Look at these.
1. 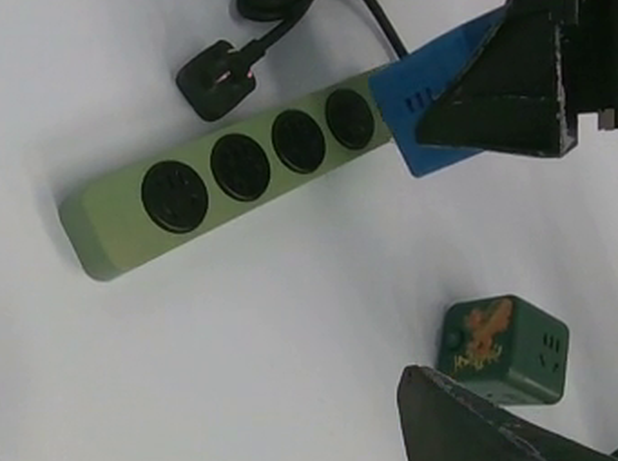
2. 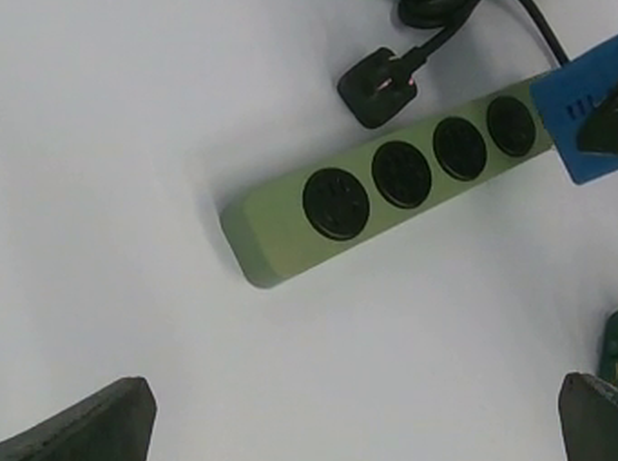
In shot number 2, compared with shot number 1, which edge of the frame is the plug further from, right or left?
Left

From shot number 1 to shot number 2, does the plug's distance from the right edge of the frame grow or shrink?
Shrink

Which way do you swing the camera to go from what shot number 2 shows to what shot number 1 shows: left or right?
Right

